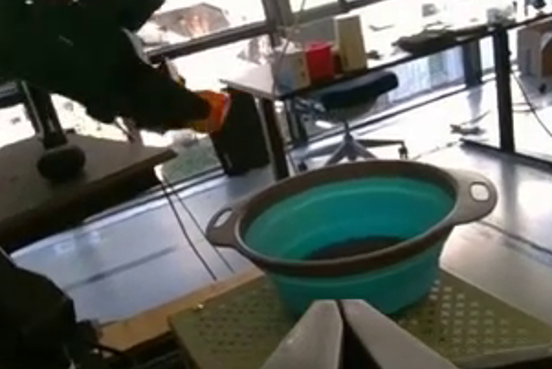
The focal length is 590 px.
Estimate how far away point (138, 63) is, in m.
0.41
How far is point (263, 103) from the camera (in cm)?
279.2
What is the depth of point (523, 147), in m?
3.40
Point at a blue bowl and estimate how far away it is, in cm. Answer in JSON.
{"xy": [342, 230], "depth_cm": 59.5}
